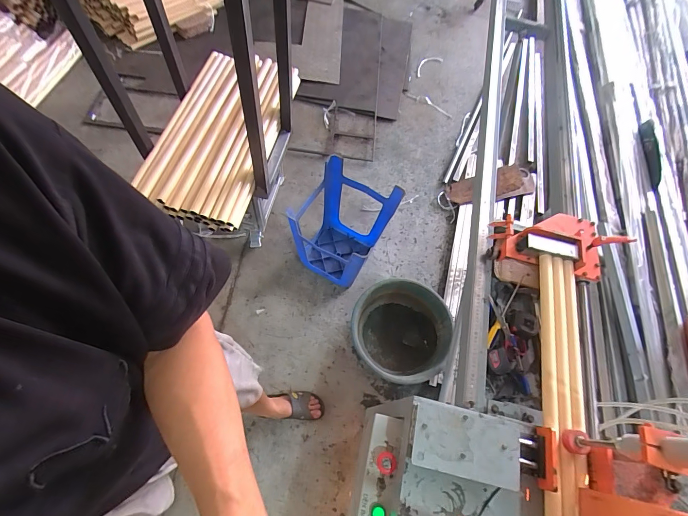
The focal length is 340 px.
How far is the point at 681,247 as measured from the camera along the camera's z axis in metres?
1.822

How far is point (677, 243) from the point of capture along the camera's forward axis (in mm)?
1824

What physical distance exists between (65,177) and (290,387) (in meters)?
1.287

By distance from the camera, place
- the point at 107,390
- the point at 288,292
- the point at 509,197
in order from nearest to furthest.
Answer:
1. the point at 107,390
2. the point at 288,292
3. the point at 509,197

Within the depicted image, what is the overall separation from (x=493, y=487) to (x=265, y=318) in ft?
3.442

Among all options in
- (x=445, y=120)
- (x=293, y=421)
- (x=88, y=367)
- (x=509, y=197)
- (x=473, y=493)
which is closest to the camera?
(x=88, y=367)

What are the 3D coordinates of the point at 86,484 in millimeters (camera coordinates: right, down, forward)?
(-220, 193, 294)

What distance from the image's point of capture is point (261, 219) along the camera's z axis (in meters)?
1.493

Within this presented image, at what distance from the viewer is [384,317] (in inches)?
60.10

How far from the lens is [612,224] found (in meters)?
1.835

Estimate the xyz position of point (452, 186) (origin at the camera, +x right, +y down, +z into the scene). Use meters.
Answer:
(0.614, -0.405, 1.948)

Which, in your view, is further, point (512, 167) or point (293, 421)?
point (512, 167)

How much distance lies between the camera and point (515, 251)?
35.54 inches

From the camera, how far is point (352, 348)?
1.437 meters

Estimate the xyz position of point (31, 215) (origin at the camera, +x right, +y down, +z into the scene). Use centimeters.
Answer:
(-15.9, -2.2, 17.5)

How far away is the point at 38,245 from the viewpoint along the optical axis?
18.3 cm

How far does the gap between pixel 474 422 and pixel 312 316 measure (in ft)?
3.031

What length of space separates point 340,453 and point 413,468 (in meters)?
0.727

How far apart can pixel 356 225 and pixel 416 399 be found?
1.151 metres

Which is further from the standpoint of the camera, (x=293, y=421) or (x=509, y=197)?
(x=509, y=197)

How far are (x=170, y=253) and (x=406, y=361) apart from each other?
1.290 m

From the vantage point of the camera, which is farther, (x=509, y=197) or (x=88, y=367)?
(x=509, y=197)

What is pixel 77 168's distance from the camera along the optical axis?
19.8 cm
